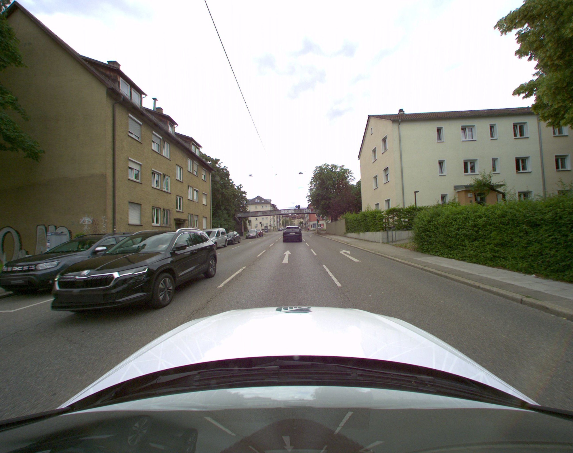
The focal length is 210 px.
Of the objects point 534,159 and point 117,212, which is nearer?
point 117,212

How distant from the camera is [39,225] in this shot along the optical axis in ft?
38.9

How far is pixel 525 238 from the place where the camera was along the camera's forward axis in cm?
542

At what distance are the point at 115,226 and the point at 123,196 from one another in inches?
78.1

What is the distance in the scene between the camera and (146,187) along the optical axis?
15.5m

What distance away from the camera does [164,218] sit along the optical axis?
17.6 meters

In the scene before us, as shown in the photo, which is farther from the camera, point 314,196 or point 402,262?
point 314,196

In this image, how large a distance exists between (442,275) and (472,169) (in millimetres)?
17672

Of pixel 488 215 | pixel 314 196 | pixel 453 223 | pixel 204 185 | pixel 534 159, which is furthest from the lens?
pixel 314 196

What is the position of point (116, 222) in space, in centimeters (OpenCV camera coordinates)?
(-1032, -18, 1269)

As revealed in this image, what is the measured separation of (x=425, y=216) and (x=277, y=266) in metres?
7.09

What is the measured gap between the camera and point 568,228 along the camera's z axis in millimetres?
4616

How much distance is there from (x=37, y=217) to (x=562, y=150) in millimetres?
37977

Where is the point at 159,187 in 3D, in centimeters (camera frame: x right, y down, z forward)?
(-1037, -292, 1701)

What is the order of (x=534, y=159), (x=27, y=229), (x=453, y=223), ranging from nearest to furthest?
(x=453, y=223), (x=27, y=229), (x=534, y=159)

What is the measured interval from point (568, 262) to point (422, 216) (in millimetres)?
5549

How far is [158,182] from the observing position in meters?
17.0

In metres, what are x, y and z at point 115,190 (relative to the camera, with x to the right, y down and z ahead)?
(-10.38, -2.03, 12.73)

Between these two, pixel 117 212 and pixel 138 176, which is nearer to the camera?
pixel 117 212

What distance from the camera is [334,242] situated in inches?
816

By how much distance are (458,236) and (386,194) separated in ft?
42.5

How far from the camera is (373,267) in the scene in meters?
7.83

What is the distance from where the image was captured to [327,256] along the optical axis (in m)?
11.2
